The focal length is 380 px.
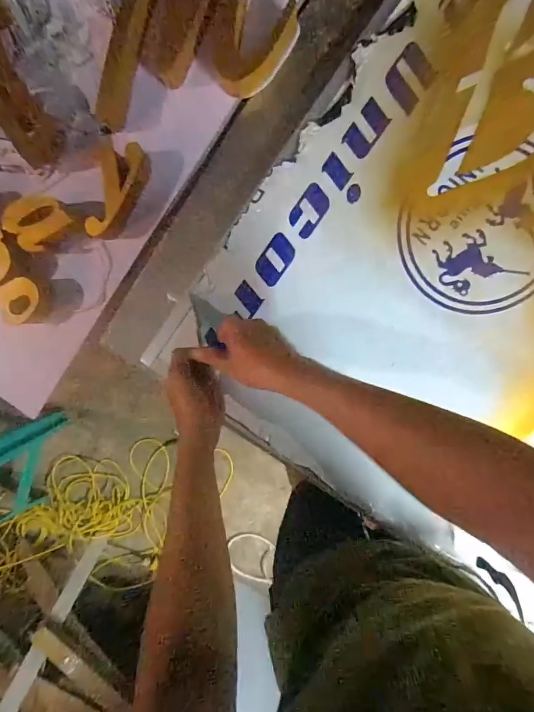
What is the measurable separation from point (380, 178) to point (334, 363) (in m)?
0.271

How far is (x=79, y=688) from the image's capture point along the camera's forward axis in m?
1.107

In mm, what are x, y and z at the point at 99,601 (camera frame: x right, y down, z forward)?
(-591, 864, 1324)

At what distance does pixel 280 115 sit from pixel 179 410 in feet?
1.440

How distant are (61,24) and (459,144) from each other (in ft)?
1.904

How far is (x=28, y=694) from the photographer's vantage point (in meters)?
1.032

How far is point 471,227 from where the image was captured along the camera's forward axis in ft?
1.765

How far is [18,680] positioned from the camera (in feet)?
3.374

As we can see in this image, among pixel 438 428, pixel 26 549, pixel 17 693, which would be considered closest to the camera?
pixel 438 428

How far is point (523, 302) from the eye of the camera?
55.3 cm

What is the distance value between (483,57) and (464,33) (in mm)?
40

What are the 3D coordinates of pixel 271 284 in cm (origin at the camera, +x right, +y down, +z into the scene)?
(0.7, -10.5, 54.9)

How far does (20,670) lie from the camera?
1041 mm

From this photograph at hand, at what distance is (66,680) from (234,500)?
0.688 meters

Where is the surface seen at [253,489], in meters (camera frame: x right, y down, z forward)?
(-0.052, 0.503, 1.418)

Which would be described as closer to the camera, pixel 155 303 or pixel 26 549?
pixel 155 303

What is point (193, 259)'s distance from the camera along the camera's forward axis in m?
0.578

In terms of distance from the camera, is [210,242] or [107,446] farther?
[107,446]

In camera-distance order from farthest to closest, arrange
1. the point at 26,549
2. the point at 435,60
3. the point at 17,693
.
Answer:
1. the point at 26,549
2. the point at 17,693
3. the point at 435,60

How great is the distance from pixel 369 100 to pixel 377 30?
0.085 meters

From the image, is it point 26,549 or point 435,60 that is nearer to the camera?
point 435,60

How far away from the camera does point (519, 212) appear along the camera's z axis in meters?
0.533

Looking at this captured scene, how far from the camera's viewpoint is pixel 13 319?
549 millimetres
